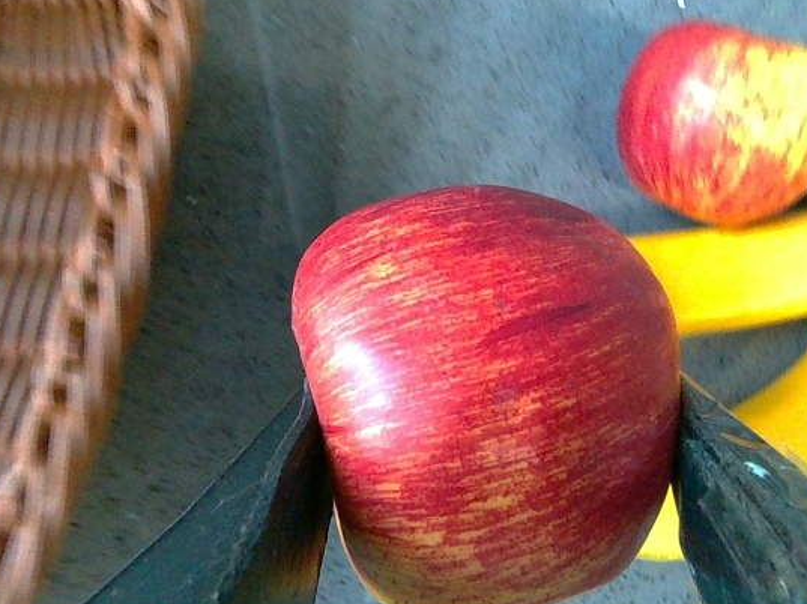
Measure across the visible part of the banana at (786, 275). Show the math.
Physical size: about 3.6 cm
Edge pixels: (776, 219), (794, 318)
Size in pixels = sqrt((794 - 776)^2 + (318 - 219)^2) = 101 px
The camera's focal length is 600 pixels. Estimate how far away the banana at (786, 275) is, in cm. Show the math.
Distance from the camera = focal length * physical size / size in pixels = 600 * 3.6 / 101 = 21.4 cm
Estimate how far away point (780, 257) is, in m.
0.211
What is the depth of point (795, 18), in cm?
28.6
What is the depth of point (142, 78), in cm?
15.4
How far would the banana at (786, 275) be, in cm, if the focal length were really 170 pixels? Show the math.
Distance from the camera = focal length * physical size / size in pixels = 170 * 3.6 / 101 = 6.1 cm
